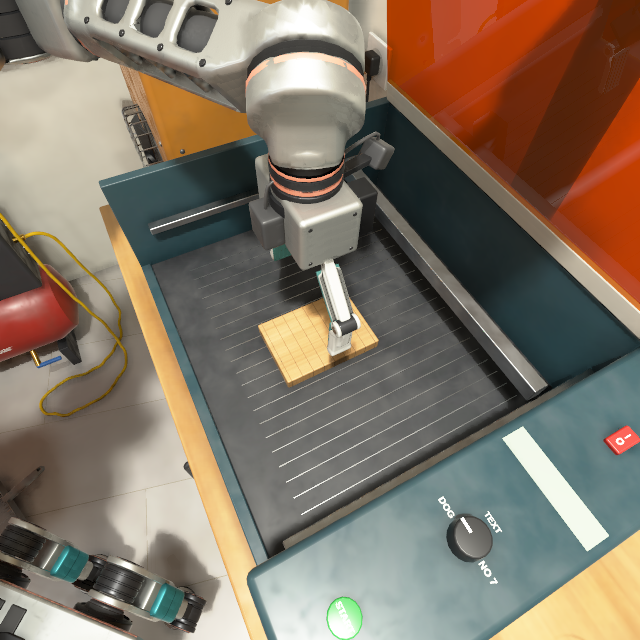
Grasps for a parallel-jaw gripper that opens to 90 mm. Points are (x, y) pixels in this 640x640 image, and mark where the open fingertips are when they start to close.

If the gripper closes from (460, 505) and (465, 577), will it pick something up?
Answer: Yes

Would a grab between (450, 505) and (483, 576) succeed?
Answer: Yes

